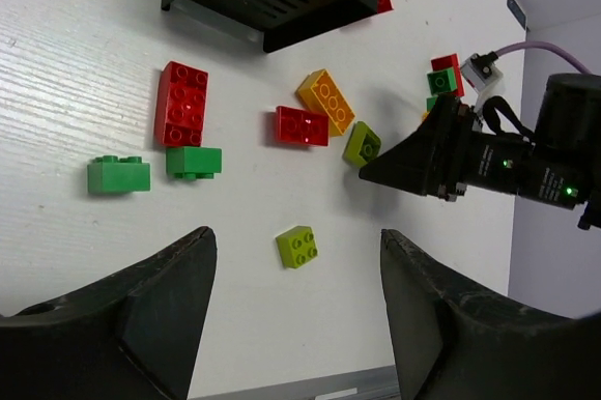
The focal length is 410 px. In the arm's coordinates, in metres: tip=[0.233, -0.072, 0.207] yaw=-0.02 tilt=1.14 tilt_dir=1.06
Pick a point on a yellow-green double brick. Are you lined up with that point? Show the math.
Yellow-green double brick: pixel (296, 247)
Going straight down, the gripper lands at: (105, 223)
Gap right in the picture ≈ 0.165 m
Gap up in the picture ≈ -0.025 m
Picture right, in the arm's axes = (cos(yaw), sin(yaw)) = (cos(-0.02), sin(-0.02)) = (1.000, -0.020)
Picture up, in the arm's axes = (-sin(yaw), cos(yaw)) = (0.020, 1.000)
Move = gap right × picture right + gap up × picture up = 0.165 × (1.000, -0.020) + (-0.025) × (0.020, 1.000) = (0.165, -0.028) m
Goal = tip + move = (0.233, -0.072) + (0.165, -0.028) = (0.398, -0.100) m
Distance to move = √(0.165² + (-0.028)²) = 0.167 m
Lined up (within 0.02 m)? 0.167 ≥ 0.02, so no
